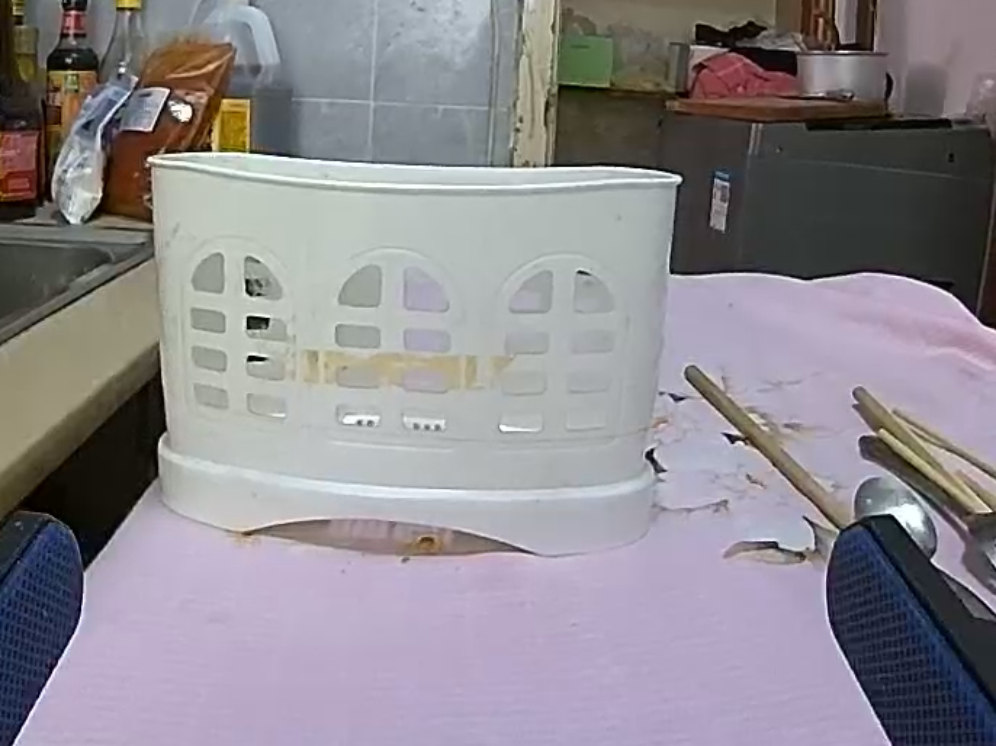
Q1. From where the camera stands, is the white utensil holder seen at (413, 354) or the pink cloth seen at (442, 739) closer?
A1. The pink cloth

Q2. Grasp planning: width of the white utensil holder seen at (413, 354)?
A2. 11.9 centimeters

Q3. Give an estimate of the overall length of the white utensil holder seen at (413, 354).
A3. 17.7 centimeters

